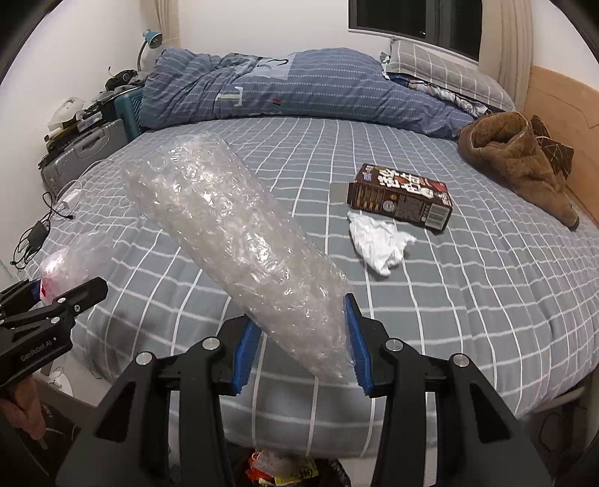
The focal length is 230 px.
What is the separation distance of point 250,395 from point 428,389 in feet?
0.501

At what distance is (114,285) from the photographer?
22.0 centimetres

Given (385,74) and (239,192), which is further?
(385,74)

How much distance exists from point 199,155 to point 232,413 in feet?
0.644

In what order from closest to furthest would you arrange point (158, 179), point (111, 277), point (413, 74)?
point (158, 179), point (111, 277), point (413, 74)

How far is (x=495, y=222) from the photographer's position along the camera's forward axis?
13.01 inches

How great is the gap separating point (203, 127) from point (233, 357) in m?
0.932

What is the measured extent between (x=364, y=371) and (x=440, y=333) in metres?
0.169

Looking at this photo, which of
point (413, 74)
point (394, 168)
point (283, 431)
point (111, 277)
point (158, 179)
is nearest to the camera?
point (158, 179)

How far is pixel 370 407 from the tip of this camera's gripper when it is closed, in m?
0.112

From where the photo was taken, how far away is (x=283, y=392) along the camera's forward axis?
0.524 feet

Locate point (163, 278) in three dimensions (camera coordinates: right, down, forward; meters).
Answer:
(-0.172, 0.041, 0.239)

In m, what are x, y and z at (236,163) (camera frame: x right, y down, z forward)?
(-0.033, -0.039, 0.103)

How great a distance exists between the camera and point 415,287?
233mm

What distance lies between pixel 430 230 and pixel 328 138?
441 mm

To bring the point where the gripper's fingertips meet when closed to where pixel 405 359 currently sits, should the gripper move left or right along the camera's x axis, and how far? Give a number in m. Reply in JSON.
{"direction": "right", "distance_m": 0.033}

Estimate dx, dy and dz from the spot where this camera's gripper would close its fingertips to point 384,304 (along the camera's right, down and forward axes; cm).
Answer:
(7.8, 2.4, 8.7)

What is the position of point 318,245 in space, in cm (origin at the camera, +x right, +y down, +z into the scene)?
(1.7, 0.1, 28.6)

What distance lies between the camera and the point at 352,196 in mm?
323

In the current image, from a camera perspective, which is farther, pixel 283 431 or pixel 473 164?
pixel 473 164

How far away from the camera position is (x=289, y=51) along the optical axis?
0.865 m

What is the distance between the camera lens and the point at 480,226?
318mm

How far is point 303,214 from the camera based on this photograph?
33.0cm

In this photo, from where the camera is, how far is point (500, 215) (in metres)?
0.344

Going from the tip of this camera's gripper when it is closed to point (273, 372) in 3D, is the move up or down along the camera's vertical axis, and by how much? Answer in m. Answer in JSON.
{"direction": "down", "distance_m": 0.071}

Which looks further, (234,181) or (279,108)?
(279,108)
